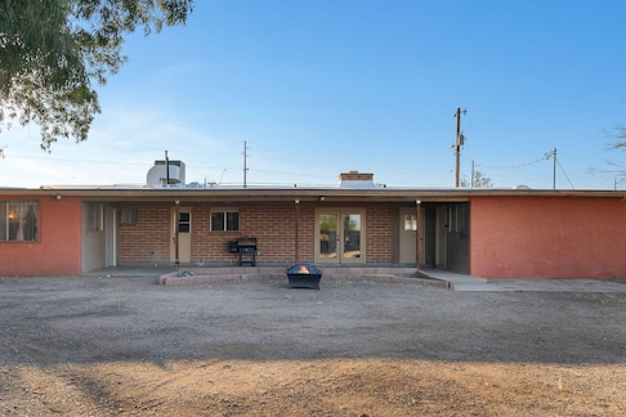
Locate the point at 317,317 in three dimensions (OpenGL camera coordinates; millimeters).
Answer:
(70, -1845, -7782)

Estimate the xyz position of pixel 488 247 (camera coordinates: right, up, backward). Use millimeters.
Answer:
(5144, -1178, -13941)

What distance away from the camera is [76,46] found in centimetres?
599

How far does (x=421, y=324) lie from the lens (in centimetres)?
727

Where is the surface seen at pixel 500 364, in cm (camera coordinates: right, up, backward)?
(205, -173, -515)

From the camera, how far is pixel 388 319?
7640 millimetres

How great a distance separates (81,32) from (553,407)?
31.2 feet

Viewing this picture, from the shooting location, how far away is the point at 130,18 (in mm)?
8816

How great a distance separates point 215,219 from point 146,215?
8.31 feet

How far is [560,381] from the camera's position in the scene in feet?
15.1

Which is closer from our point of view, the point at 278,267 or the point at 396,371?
the point at 396,371

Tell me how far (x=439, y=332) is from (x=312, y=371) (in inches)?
108

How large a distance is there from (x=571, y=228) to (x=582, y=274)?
1420mm

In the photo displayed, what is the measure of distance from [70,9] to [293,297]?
22.5 ft

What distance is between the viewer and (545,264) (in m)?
14.1

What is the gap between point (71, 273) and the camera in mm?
13543

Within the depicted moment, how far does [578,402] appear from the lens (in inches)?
159

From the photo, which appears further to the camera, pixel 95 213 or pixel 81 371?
pixel 95 213

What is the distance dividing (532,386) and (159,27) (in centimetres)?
841

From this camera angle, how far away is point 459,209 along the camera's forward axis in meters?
15.1

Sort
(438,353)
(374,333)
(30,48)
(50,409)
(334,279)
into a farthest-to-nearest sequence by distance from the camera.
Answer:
(334,279)
(374,333)
(438,353)
(30,48)
(50,409)

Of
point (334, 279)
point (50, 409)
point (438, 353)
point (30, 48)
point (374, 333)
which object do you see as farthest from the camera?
point (334, 279)
